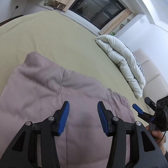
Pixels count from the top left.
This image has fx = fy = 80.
| deeper of the spot at [136, 131] and the spot at [55, 117] | spot at [55, 117] |
| the spot at [100, 44]–the spot at [55, 117] distance (centimetres) | 94 |
| closer to viewer the spot at [100, 44] vs the spot at [146, 71] | spot at [100, 44] |
| the spot at [148, 61] distance from viewpoint (centimetres) | 147 |
